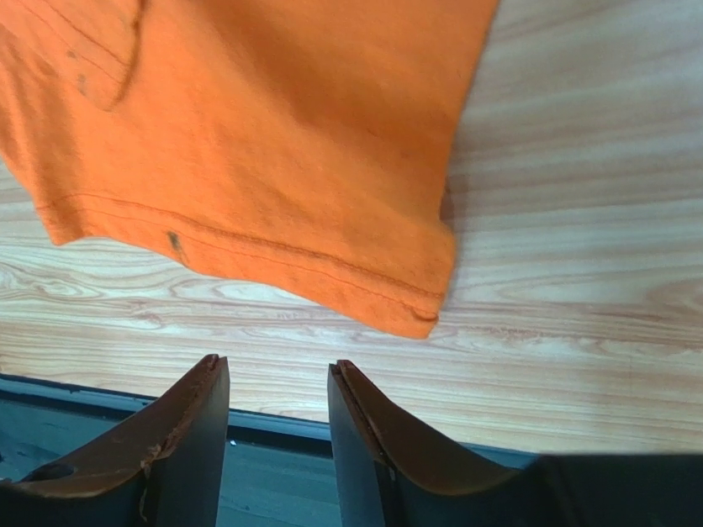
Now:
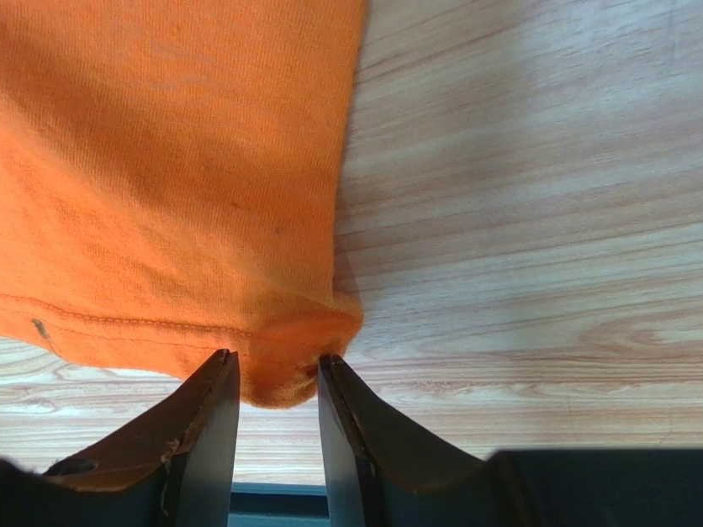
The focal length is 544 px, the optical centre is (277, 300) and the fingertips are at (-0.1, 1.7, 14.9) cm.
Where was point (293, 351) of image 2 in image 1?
[389, 284]
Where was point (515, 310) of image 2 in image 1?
[591, 262]
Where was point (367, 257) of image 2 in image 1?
[469, 199]
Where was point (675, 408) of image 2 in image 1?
out of view
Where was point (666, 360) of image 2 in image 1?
out of view
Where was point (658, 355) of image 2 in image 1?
out of view
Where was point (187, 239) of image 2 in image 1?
[320, 164]
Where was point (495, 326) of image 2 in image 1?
[571, 277]
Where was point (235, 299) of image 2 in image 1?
[347, 229]
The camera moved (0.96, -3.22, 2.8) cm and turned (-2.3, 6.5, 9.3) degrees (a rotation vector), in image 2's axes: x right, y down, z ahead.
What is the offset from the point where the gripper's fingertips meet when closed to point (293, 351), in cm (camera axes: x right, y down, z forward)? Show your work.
Same point in image 1: (389, 284)
Lens distortion: small
Corrected for the turn = (389, 284) rotated by (2.3, -6.5, -9.3) degrees = (321, 250)
Disparity in y = 250 - 351 = -101 px
Pixels from centre = 250 - 300 = -50 px
Depth = (focal length × move down - pixels from centre × move ahead) / disparity = (544 × (-3.22) - (-50) × 2.8) / (-101) = (-1751.68 - (-140)) / (-101) = -1611.68 / (-101) = 16.0 cm
Right of the camera = (x - centre x) × depth / focal length = (293 - 277) × 16.0 / 544 = 0.5 cm
Down from the camera = (y - centre y) × depth / focal length = (351 - 300) × 16.0 / 544 = 1.5 cm
From the fingertips = (right, down, depth) - fingertips = (0.5, 1.5, 16.0) - (-0.1, 1.7, 14.9) = (0.6, -0.2, 1.1) cm
If I closed now, would that point be between the fingertips? maybe
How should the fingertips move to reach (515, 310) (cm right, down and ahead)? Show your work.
Same point in image 1: (591, 262)
Lens distortion: small
Corrected for the turn = (591, 262) rotated by (2.3, -6.5, -9.3) degrees = (504, 200)
Disparity in y = 200 - 310 = -110 px
Pixels from centre = 200 - 300 = -100 px
Depth = (focal length × move down - pixels from centre × move ahead) / disparity = (544 × (-3.22) - (-100) × 2.8) / (-110) = (-1751.68 - (-280)) / (-110) = -1471.68 / (-110) = 13.4 cm
Right of the camera = (x - centre x) × depth / focal length = (515 - 277) × 13.4 / 544 = 5.9 cm
Down from the camera = (y - centre y) × depth / focal length = (310 - 300) × 13.4 / 544 = 0.2 cm
From the fingertips = (right, down, depth) - fingertips = (5.9, 0.2, 13.4) - (-0.1, 1.7, 14.9) = (6.0, -1.5, -1.5) cm
If I closed now, would that point be between the fingertips? no
